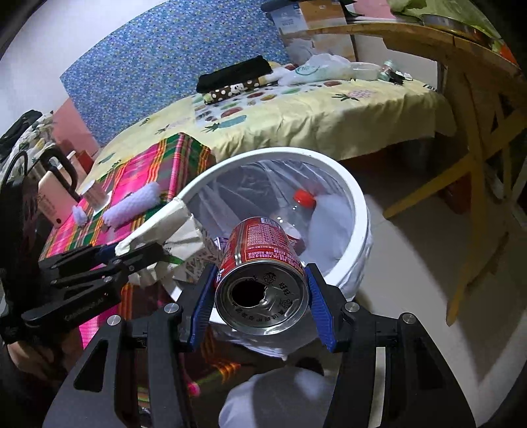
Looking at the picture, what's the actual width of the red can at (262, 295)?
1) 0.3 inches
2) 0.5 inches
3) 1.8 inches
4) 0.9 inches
3)
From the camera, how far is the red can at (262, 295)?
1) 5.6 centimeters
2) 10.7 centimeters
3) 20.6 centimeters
2)
